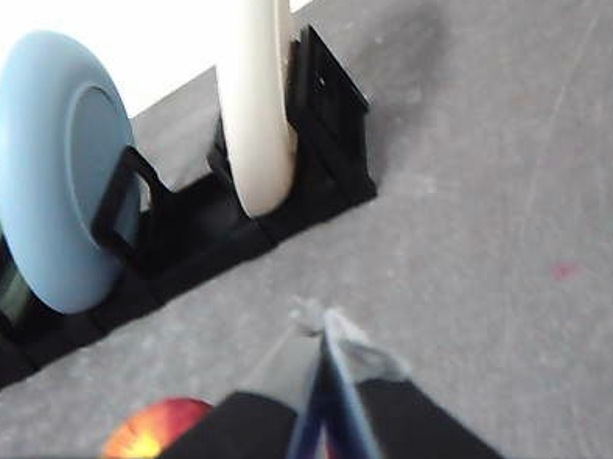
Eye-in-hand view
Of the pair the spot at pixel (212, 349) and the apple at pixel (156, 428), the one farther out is the spot at pixel (212, 349).
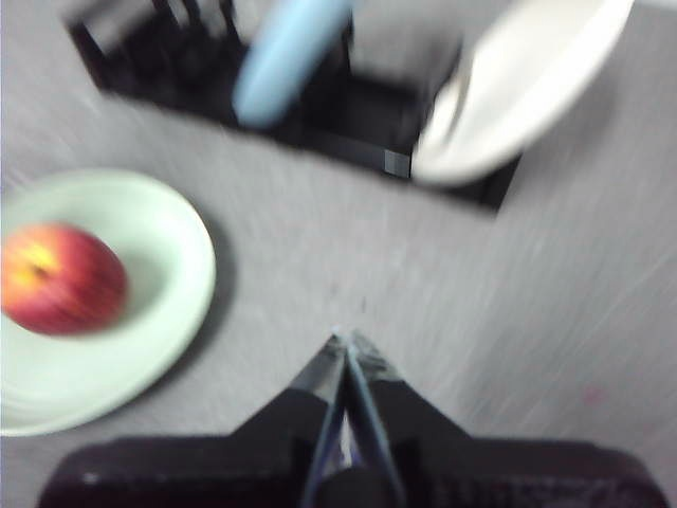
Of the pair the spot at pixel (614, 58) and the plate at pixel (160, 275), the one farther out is the spot at pixel (614, 58).
